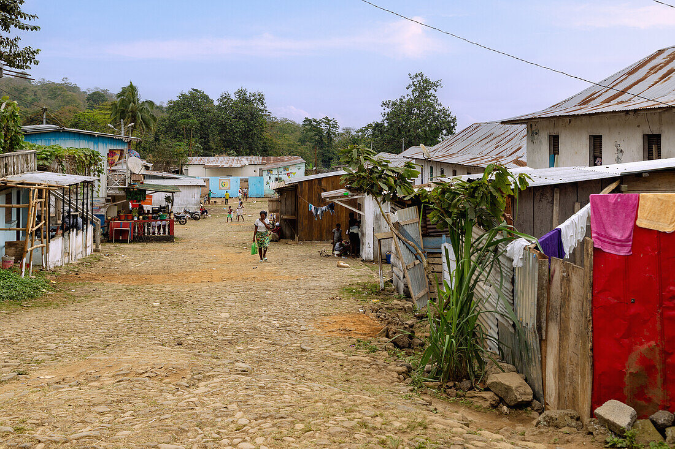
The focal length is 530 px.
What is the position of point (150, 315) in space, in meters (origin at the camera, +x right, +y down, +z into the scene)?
(-3.45, 1.67, 9.78)

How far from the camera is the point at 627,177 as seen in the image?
7.30 metres

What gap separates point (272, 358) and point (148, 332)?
8.28 ft

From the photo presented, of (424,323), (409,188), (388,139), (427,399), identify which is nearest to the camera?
(427,399)

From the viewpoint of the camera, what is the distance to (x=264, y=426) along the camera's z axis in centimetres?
443

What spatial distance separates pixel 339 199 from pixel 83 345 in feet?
43.9

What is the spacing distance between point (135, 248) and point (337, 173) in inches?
382

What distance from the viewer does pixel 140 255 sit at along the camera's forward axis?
1956 cm

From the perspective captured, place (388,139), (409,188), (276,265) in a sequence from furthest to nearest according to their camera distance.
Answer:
(388,139) → (276,265) → (409,188)

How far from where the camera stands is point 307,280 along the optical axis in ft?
46.6

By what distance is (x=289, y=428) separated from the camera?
14.4 feet

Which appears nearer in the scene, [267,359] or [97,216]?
[267,359]

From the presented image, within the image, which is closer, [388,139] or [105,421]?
[105,421]

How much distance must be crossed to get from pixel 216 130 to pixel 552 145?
178 feet

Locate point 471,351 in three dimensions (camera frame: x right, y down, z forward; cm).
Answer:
(143, 137, 568)

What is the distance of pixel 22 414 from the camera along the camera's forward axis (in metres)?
4.66

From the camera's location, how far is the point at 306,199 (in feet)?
80.6

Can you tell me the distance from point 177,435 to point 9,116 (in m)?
16.1

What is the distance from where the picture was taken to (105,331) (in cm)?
846

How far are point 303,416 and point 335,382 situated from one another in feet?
4.56

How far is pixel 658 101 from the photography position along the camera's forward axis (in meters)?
12.1

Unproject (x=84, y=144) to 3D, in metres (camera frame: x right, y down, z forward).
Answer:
(-12.42, -3.92, 26.09)
